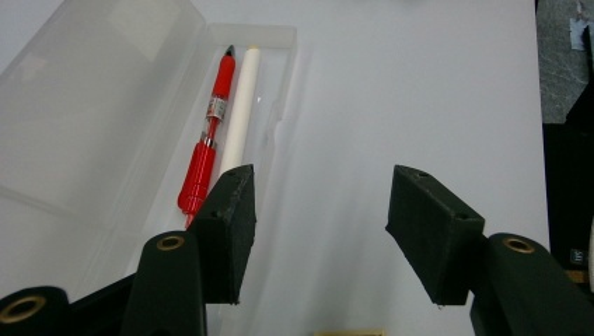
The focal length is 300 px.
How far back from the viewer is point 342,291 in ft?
0.505

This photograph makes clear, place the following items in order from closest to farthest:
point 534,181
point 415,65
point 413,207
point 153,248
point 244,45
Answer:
point 153,248 → point 413,207 → point 534,181 → point 415,65 → point 244,45

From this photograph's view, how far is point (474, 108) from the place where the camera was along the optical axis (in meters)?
0.202

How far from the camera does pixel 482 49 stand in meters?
0.227

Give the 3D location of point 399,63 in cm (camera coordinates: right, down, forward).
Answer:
(7.8, -7.8, 22.6)

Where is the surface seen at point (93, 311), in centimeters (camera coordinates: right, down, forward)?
(-4.1, 3.0, 6.2)

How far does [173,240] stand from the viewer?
0.226 feet

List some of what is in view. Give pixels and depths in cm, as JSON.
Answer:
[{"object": "white pen", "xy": [238, 111], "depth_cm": 20.3}, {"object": "red pen", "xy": [210, 132], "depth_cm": 19.7}]

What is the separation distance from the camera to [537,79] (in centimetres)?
21.0

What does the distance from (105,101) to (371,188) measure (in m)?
0.165

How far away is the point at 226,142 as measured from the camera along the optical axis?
19.2 centimetres

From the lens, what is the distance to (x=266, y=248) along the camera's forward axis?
167 millimetres

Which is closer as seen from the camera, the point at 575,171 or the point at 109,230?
the point at 109,230

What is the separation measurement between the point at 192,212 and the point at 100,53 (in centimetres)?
10.2

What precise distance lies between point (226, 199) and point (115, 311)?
3.4cm

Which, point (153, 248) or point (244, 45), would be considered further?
point (244, 45)

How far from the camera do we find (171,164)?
0.197 m

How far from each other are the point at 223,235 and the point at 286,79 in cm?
16.8
